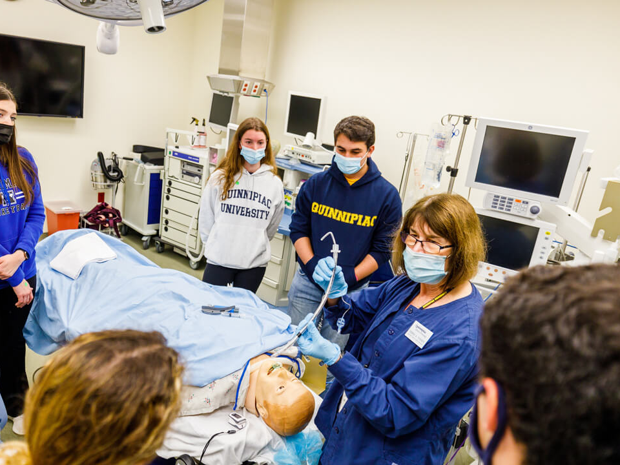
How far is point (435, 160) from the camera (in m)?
2.836
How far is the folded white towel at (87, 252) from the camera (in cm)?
260.4
